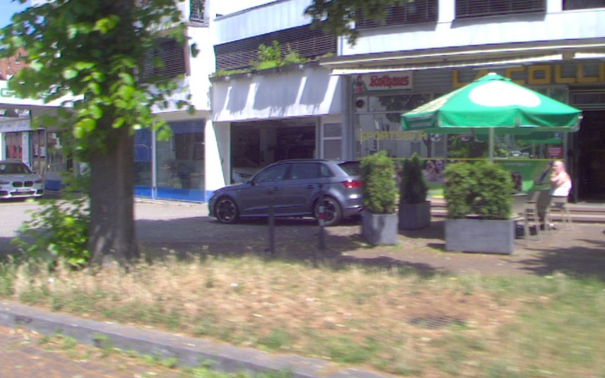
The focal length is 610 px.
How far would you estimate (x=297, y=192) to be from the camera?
13.3 meters

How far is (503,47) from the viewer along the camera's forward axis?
12768 mm

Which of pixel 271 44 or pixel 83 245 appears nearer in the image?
pixel 83 245

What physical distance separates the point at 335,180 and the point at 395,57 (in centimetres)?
331

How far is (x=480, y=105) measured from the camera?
963 centimetres

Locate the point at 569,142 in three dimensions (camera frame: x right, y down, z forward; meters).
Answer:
(6.40, -1.07, 14.05)

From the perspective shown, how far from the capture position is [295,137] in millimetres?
31769

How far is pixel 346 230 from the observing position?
1220 cm

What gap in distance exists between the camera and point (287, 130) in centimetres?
2757

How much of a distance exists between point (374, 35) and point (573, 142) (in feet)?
18.1

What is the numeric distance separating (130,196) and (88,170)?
0.66 meters

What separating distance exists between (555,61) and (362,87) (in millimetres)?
4947

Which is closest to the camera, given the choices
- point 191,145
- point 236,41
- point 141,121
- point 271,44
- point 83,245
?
point 141,121

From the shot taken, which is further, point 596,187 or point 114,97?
point 596,187

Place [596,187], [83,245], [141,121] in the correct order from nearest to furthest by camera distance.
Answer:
[141,121] < [83,245] < [596,187]

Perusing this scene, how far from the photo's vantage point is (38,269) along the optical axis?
6728 millimetres

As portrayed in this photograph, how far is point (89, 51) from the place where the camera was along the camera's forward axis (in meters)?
6.09

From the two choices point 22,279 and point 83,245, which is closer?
point 22,279

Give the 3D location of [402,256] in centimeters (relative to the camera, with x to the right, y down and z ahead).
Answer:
(153, 98, 914)

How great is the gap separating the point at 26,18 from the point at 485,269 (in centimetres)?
597

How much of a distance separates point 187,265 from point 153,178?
1766 centimetres

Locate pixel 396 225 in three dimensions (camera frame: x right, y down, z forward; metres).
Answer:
(1.54, 0.58, 9.82)

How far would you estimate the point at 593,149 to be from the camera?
19.2m
